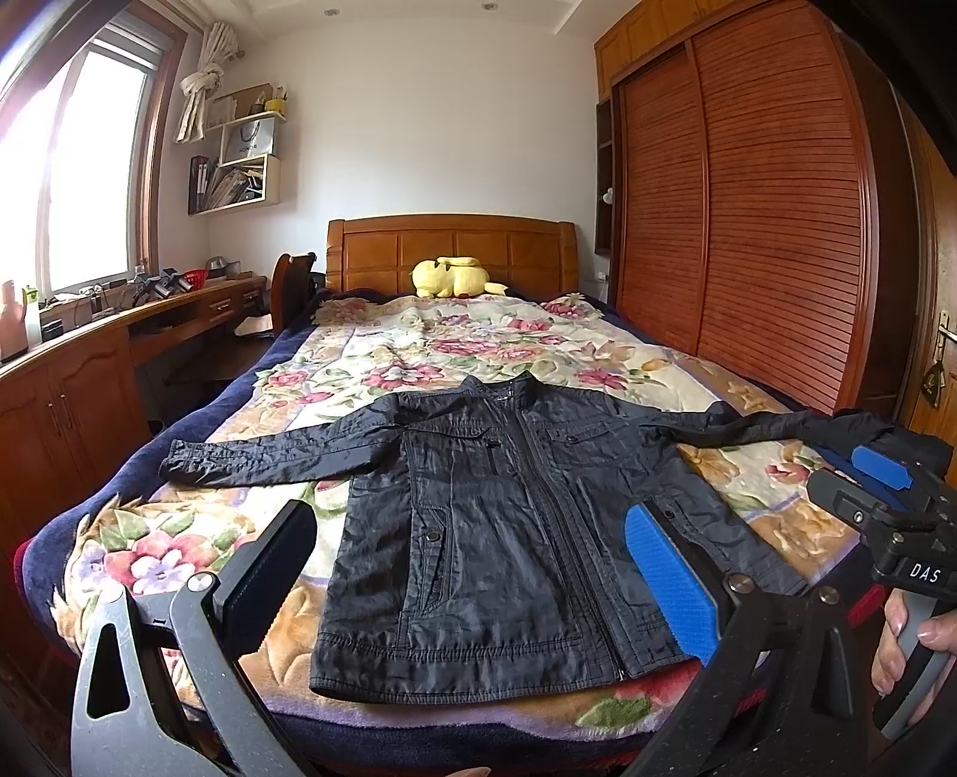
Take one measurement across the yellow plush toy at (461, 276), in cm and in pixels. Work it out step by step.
True size: about 37.8 cm
Edges: (412, 279), (489, 275)
Size in the image = sqrt((489 - 412)^2 + (279 - 275)^2) = 77 px
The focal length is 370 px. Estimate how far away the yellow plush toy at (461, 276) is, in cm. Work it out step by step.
Distance from the camera = focal length * true size / size in the image = 370 * 37.8 / 77 = 181.6 cm
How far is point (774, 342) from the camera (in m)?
0.801
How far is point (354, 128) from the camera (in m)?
1.642
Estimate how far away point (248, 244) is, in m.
1.806
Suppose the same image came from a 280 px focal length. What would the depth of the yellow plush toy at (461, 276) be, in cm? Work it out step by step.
Distance from the camera = focal length * true size / size in the image = 280 * 37.8 / 77 = 137.5 cm
